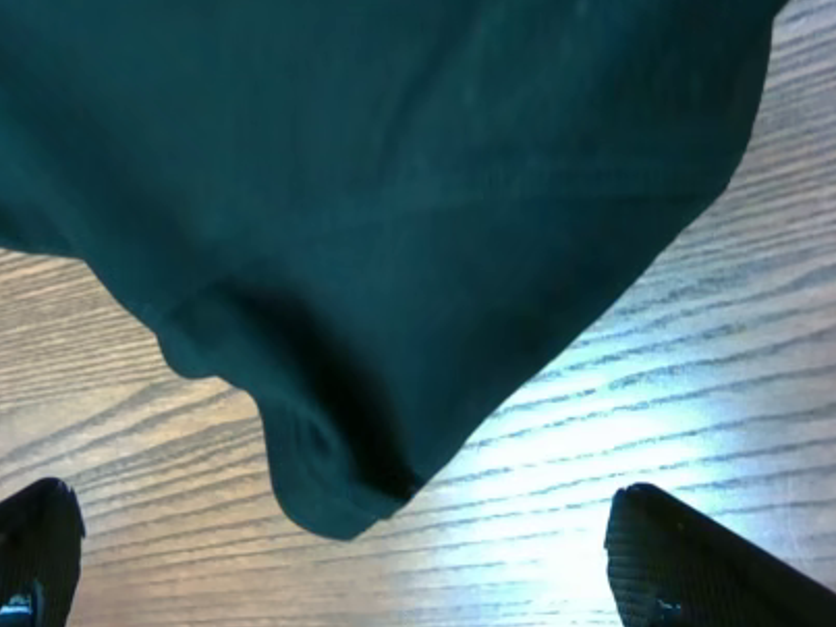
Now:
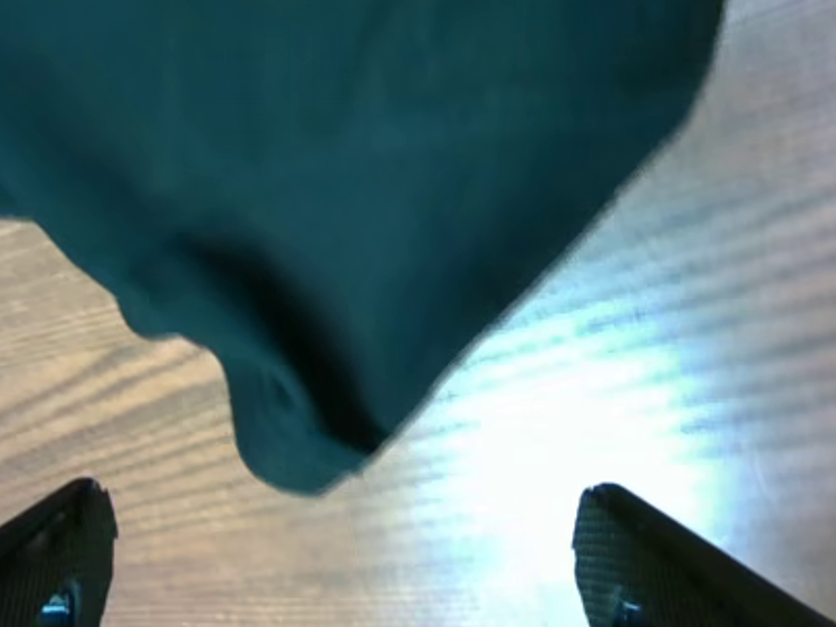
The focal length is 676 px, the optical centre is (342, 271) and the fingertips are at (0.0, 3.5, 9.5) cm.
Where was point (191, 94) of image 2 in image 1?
[240, 145]
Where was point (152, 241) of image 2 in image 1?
[195, 285]
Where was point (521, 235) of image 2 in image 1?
[556, 289]
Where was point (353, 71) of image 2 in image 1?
[397, 131]
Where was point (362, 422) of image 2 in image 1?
[395, 469]
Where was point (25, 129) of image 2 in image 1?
[77, 170]
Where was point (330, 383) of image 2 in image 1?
[365, 429]
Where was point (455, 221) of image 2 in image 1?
[492, 275]
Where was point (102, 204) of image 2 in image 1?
[147, 244]
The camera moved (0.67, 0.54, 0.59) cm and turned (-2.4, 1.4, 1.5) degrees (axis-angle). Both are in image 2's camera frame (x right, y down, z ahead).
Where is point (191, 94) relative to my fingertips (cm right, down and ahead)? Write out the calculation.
In image 1: (240, 145)
Lens distortion: small
Without the rotation = (240, 145) rotated by (2.4, -1.4, -1.5) degrees = (218, 118)
Parallax in x = 218 - 191 = 27 px
Pixels from centre = 218 - 342 = -124 px
Depth = (focal length * move right - pixels from centre * move ahead) / parallax = (676 * 0.67 - (-124) * 0.59) / 27 = (452.92 - (-73.16)) / 27 = 526.08 / 27 = 19.5 cm
Right of the camera = (x - centre x) * depth / focal length = (191 - 342) * 19.5 / 676 = -4.4 cm
Down from the camera = (y - centre y) * depth / focal length = (94 - 271) * 19.5 / 676 = -5.1 cm
From the fingertips = (right, down, depth) - fingertips = (-4.4, -5.1, 19.5) - (0.0, 3.5, 9.5) = (-4.4, -8.6, 10.0) cm
If I closed now, would that point be between the fingertips? no
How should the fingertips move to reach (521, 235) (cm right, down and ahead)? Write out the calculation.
In image 1: (556, 289)
Lens distortion: small
Without the rotation = (556, 289) rotated by (2.4, -1.4, -1.5) degrees = (538, 255)
Parallax in y = 255 - 235 = 20 px
Pixels from centre = 255 - 271 = -16 px
Depth = (focal length * move down - pixels from centre * move ahead) / parallax = (676 * 0.54 - (-16) * 0.59) / 20 = (365.04 - (-9.44)) / 20 = 374.48 / 20 = 18.7 cm
Right of the camera = (x - centre x) * depth / focal length = (521 - 342) * 18.7 / 676 = 5.0 cm
Down from the camera = (y - centre y) * depth / focal length = (235 - 271) * 18.7 / 676 = -1.0 cm
From the fingertips = (right, down, depth) - fingertips = (5.0, -1.0, 18.7) - (0.0, 3.5, 9.5) = (5.0, -4.5, 9.2) cm
If I closed now, would that point be between the fingertips? no
